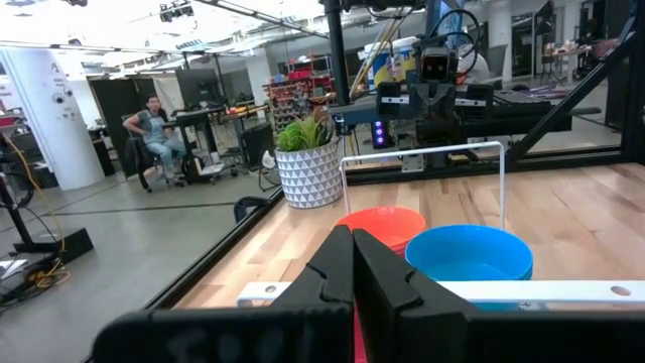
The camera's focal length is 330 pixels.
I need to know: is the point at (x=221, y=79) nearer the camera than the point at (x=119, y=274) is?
No.
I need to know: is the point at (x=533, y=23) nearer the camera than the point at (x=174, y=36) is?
Yes.
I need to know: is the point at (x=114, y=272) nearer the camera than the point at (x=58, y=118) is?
Yes.
